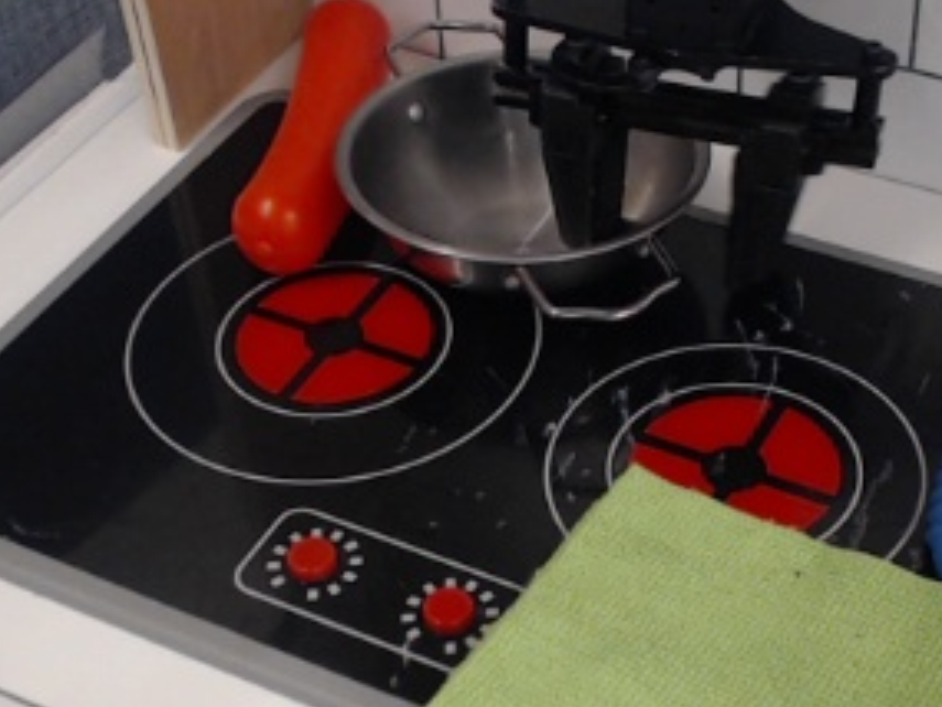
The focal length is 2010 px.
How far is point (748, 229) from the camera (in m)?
0.511
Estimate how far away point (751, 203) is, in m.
0.505
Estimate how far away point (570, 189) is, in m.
0.519
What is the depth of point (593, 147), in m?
0.509
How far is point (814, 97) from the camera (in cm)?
49.3
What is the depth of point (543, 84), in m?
0.503
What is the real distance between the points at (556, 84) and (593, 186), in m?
0.029
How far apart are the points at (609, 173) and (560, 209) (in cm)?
1.9
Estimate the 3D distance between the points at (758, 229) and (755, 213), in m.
0.005
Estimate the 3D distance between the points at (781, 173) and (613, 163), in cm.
5.6
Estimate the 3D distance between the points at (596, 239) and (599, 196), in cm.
1.2
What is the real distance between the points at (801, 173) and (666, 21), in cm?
5.0
